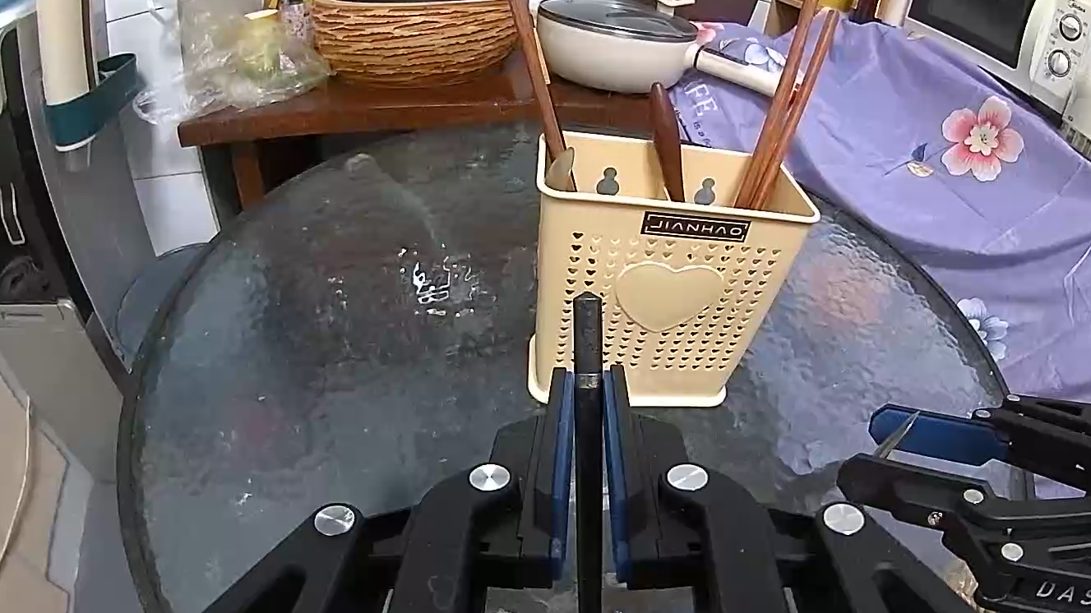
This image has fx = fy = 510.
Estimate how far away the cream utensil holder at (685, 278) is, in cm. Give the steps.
Actual size ≈ 13.2 cm
Edges: (537, 265), (785, 277)
Size in the image = √((785 - 537)² + (277 - 265)²) = 248 px
Distance from the camera = focal length × actual size / size in the image = 510 × 13.2 / 248 = 27.1 cm
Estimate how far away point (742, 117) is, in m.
0.811
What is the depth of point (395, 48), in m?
0.664
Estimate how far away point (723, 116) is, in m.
0.818
